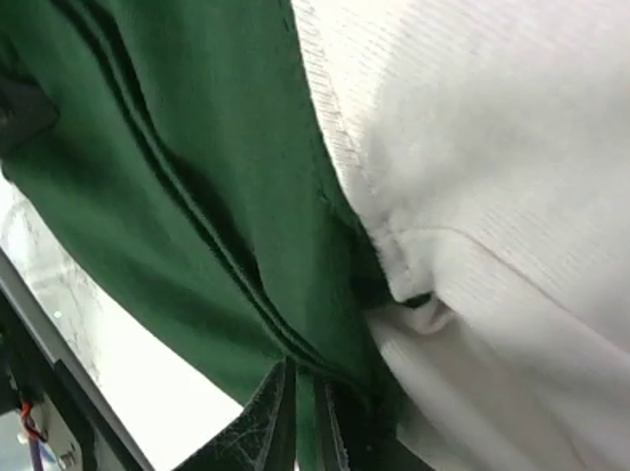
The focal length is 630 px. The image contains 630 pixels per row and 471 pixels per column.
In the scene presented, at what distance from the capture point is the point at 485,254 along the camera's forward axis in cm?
8.7

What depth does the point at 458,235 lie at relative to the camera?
89 mm

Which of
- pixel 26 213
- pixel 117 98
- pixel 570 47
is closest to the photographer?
pixel 570 47

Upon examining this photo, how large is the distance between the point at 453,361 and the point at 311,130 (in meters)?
0.05

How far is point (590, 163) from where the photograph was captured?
0.236ft

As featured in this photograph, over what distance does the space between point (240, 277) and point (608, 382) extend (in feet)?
0.25

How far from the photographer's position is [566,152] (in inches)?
2.87

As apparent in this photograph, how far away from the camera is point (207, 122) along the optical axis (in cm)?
12.9

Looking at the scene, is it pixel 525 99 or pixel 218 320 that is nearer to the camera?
pixel 525 99

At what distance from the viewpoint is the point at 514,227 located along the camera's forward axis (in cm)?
8.2

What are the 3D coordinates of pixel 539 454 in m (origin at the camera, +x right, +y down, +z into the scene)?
(0.038, 0.037, 0.103)

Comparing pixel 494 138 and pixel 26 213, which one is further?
pixel 26 213

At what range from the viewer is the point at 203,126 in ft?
0.43

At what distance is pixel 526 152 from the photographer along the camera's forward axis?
0.08 meters

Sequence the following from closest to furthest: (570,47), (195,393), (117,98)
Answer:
(570,47), (117,98), (195,393)

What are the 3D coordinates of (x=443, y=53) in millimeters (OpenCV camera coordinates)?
(15, -21, 76)

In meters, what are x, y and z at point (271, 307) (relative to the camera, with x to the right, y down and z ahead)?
(-0.009, 0.015, 0.126)

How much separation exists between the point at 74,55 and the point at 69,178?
4.7cm

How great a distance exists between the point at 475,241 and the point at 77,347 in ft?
0.93

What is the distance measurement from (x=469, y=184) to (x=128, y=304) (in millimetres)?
141

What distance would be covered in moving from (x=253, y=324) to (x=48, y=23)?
0.10 m

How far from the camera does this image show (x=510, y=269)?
0.09 meters
